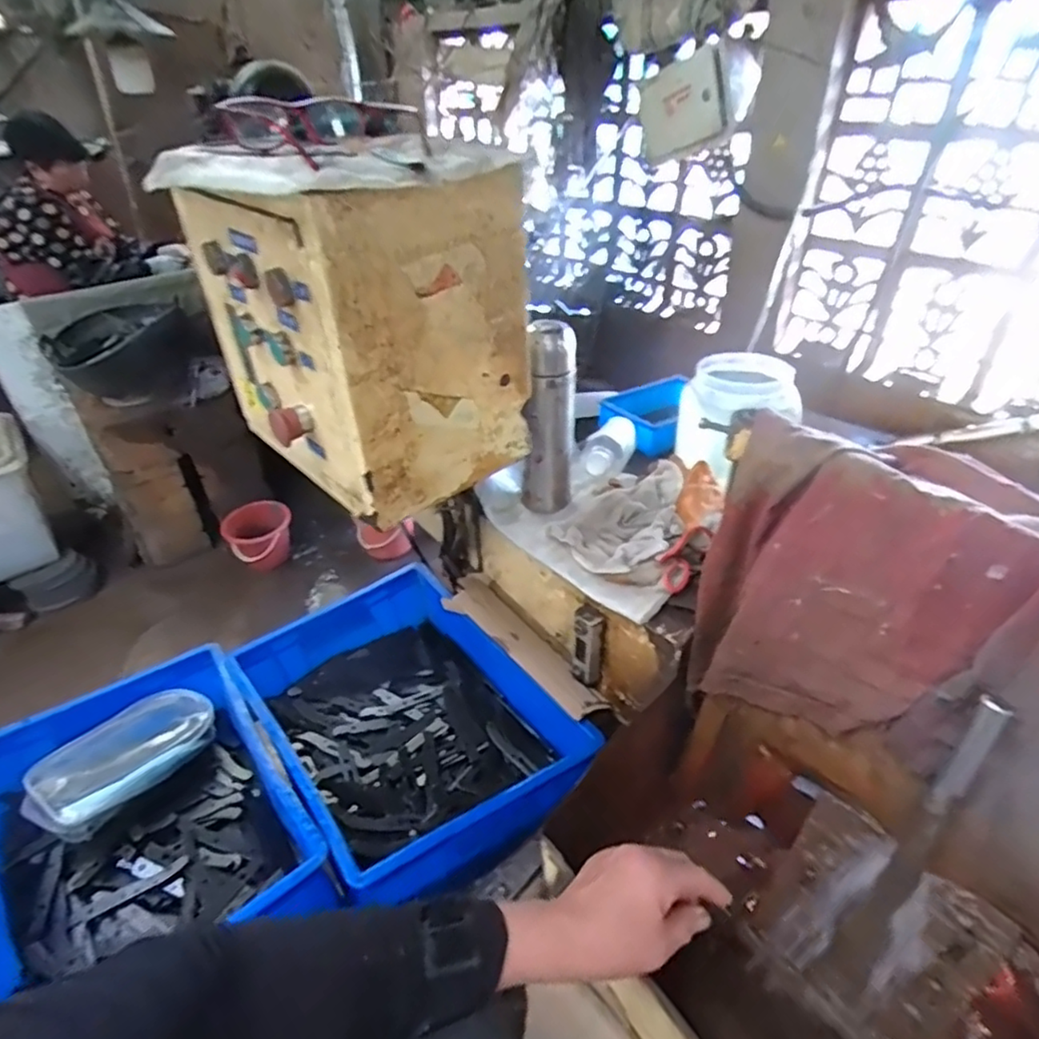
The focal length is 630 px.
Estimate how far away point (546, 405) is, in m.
0.757
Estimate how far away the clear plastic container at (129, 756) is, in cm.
76.2
